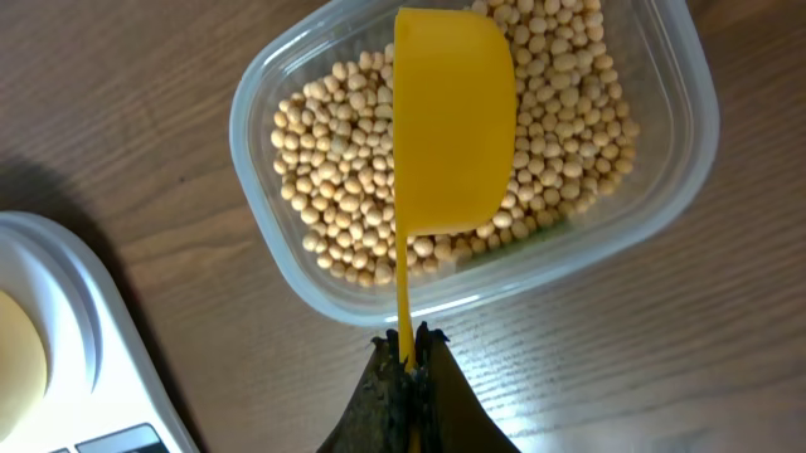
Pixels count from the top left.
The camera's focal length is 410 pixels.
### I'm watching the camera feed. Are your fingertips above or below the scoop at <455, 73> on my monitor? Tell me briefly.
In the picture, the fingertips are below the scoop at <455, 73>.

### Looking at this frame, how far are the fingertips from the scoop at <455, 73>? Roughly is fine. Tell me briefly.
Around 3 in, I'd say.

